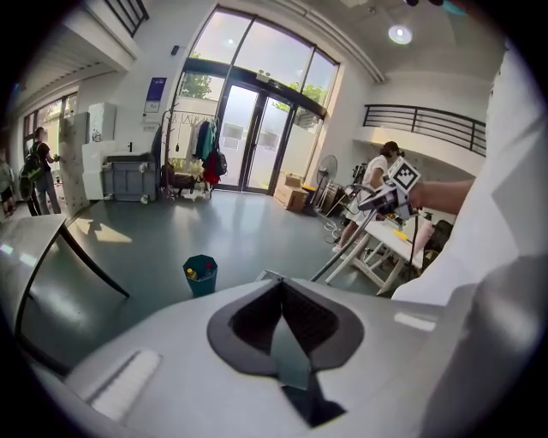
Which is farther out, the point at (163, 180) or the point at (258, 124)?

the point at (258, 124)

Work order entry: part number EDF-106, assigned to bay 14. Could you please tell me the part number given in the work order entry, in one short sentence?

The part number is EDF-106.

am i right that the can at pixel (199, 275) is further from camera than the point at (189, 217)

no

Next, the distance between the can at pixel (199, 275) and the point at (189, 217). Answer in centimetres.

approximately 116 cm

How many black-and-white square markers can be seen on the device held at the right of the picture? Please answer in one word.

One

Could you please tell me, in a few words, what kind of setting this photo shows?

A bright, high-ceilinged indoor workspace

Camera-to-point at (230, 260) range? Answer in centimetres.

approximately 124 cm

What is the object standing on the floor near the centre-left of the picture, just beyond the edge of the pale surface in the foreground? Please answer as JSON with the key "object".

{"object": "bin"}

